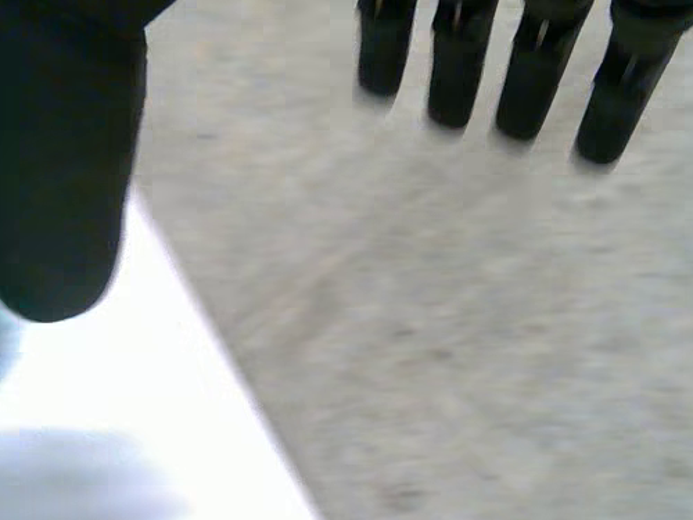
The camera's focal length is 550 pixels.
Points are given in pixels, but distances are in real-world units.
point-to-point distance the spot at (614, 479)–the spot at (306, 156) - 39.3 cm
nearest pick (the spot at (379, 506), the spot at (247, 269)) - The spot at (379, 506)
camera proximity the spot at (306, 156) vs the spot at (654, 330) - The spot at (654, 330)
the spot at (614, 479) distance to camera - 39.5 cm
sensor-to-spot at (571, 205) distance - 44.8 cm
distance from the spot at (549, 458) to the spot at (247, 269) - 32.1 cm
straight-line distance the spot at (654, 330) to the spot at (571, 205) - 11.8 cm
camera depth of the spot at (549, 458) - 41.3 cm
